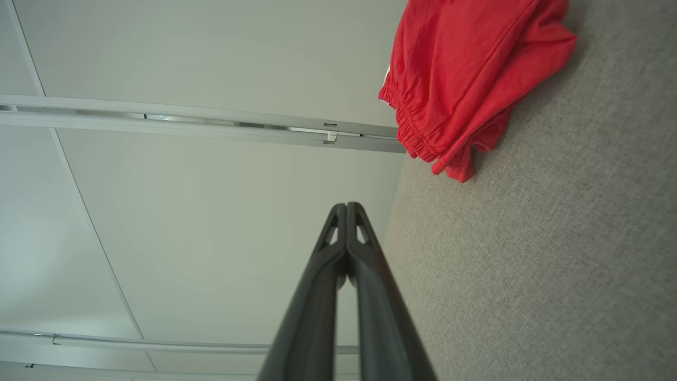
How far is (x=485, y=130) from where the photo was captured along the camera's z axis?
0.20 meters

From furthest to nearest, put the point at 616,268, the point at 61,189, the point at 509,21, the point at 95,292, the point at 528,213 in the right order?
the point at 95,292
the point at 61,189
the point at 528,213
the point at 509,21
the point at 616,268

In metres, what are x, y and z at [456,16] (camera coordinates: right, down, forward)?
(0.081, -0.120, 0.178)

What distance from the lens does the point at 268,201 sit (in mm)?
759

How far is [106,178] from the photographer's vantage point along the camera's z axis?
69.9cm

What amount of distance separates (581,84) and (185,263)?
1.00 meters

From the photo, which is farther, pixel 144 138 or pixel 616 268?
pixel 144 138

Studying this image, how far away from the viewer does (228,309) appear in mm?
948

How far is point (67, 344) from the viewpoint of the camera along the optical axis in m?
1.00

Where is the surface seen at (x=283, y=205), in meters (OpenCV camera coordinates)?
(-0.166, 0.050, 0.769)

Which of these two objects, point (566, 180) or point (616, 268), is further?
point (566, 180)

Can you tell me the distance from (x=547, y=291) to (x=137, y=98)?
0.82 m

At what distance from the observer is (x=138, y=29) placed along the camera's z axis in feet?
1.82

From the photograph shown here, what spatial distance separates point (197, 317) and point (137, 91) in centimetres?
80.3

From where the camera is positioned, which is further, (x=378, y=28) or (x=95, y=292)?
(x=95, y=292)

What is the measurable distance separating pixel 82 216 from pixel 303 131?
71.9 cm

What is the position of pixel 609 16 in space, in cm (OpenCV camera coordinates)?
(14.2, -9.1, 12.9)

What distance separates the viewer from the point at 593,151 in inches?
5.24

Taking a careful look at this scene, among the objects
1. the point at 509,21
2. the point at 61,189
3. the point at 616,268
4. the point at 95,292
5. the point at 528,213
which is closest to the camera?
the point at 616,268

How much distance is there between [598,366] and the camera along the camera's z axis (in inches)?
4.75

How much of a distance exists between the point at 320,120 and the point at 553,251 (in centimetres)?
58.5

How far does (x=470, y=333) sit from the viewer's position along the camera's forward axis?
8.43 inches

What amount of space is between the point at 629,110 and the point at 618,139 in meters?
0.01
